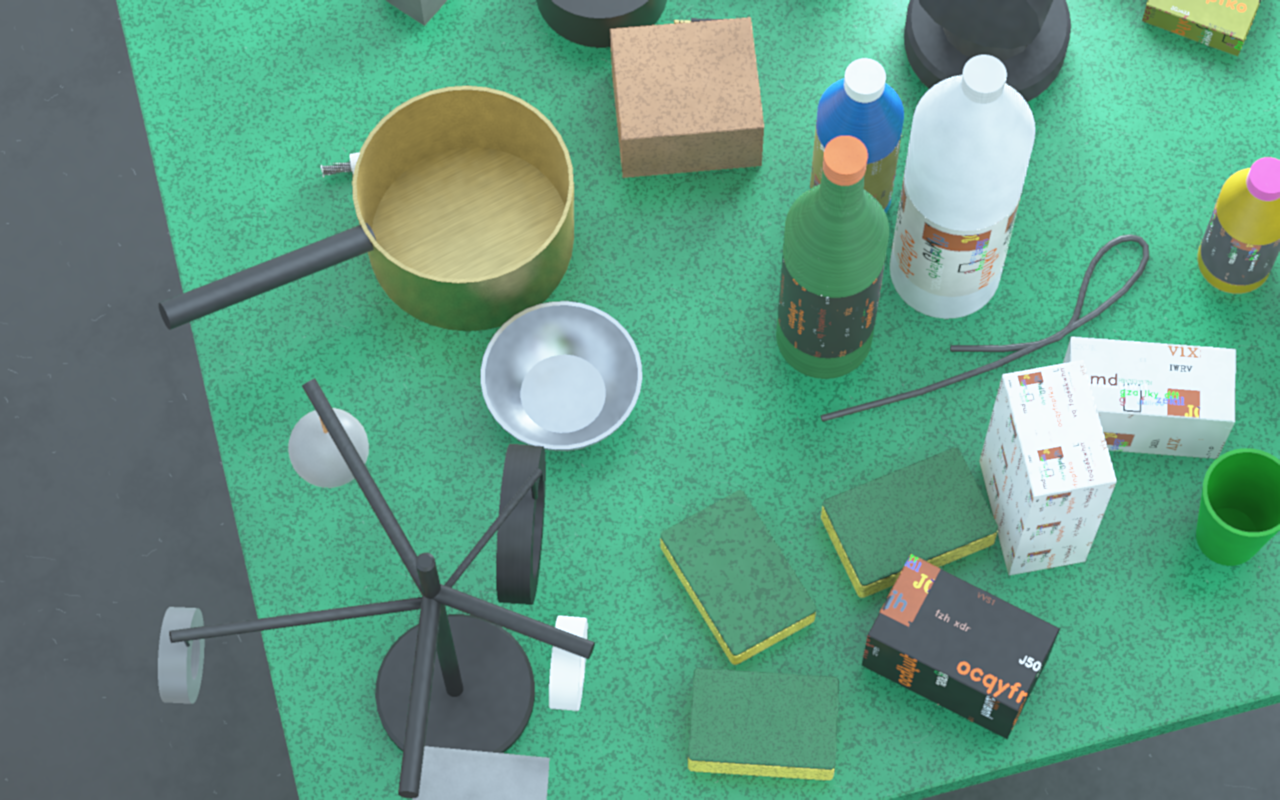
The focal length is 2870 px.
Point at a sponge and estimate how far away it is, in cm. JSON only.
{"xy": [763, 724], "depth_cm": 209.7}
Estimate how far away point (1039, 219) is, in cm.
229.4
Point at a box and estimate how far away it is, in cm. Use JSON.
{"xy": [687, 97], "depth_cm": 226.7}
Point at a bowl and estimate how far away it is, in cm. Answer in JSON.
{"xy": [561, 376], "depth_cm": 224.0}
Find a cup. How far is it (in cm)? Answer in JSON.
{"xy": [1239, 506], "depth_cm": 218.6}
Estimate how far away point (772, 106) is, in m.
2.337
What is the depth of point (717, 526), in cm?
216.5
